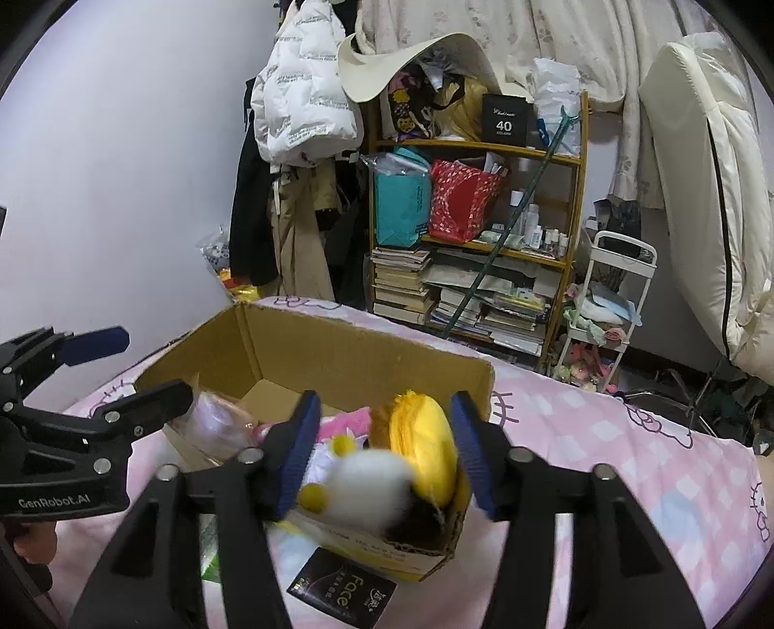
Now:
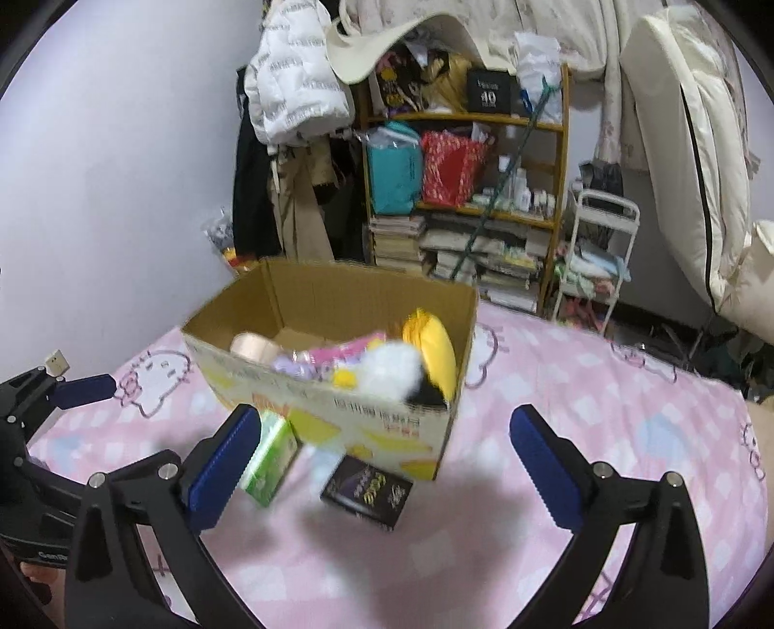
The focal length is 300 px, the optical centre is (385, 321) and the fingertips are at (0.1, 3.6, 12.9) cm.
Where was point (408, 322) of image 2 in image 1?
[397, 408]
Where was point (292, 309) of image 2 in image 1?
[271, 362]
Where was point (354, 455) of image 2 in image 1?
[329, 549]
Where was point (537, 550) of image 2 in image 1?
out of view
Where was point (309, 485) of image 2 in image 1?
[277, 572]
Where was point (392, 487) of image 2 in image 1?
[371, 591]
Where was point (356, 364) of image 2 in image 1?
[328, 476]
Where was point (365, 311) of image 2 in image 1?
[353, 376]
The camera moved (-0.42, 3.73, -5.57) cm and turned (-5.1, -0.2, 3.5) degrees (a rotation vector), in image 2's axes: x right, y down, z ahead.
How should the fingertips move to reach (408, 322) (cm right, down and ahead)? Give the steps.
Same point in image 1: (397, 408)
Lens distortion: small
With the camera's turn undone = (397, 408) rotated by (5.1, 0.2, -3.5) degrees = (402, 379)
Disparity in y = 379 − 322 = 57 px
Pixels from centre = 379 − 321 = 58 px
Depth = (focal length × move down − pixels from centre × move ahead) / disparity = (300 × 3.73 − 58 × (-5.57)) / 57 = (1119 − (-323.06)) / 57 = 1442.06 / 57 = 25.3 cm
Right of the camera = (x − centre x) × depth / focal length = (408 − 385) × 25.3 / 300 = 1.9 cm
Down from the camera = (y − centre y) × depth / focal length = (322 − 321) × 25.3 / 300 = 0.1 cm
Offset = (right, down, depth) − fingertips = (1.9, 0.1, 25.3) − (0.1, 3.6, 12.9) = (1.8, -3.5, 12.4) cm
Between the fingers? no
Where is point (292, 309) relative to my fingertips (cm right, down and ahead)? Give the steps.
Same point in image 1: (271, 362)
Lens distortion: too large to triangulate
Depth by eye ≈ 36.3 cm
Right of the camera ≈ -11.6 cm
Down from the camera ≈ -1.5 cm
Offset = (right, down, depth) − fingertips = (-11.6, -1.5, 36.3) − (0.1, 3.6, 12.9) = (-11.7, -5.1, 23.4) cm
Between the fingers? no
